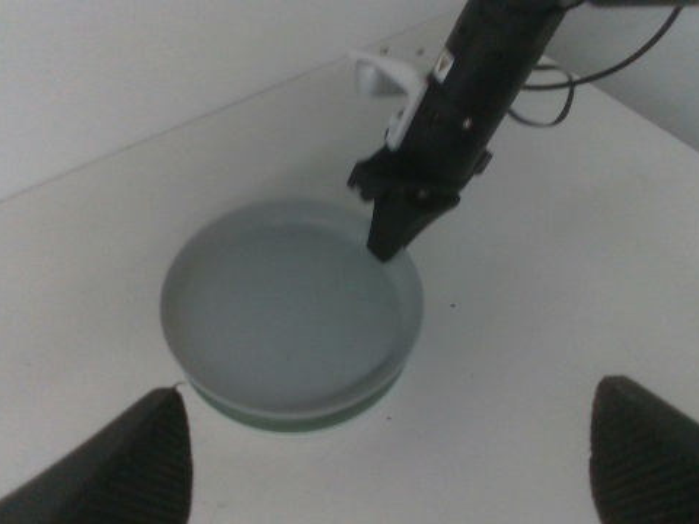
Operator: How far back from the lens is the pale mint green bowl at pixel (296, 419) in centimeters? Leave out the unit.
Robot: 47.7
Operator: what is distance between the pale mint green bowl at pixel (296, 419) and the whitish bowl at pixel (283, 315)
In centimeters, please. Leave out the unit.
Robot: 8.3
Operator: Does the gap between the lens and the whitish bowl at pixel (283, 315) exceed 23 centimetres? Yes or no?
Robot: yes
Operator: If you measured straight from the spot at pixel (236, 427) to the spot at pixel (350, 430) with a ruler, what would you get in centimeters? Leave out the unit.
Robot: 8.5
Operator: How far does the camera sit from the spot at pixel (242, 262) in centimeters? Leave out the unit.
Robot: 54.1
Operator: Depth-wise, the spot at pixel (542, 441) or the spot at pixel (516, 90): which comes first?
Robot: spot at pixel (516, 90)
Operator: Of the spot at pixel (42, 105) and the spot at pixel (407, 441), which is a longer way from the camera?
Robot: spot at pixel (42, 105)
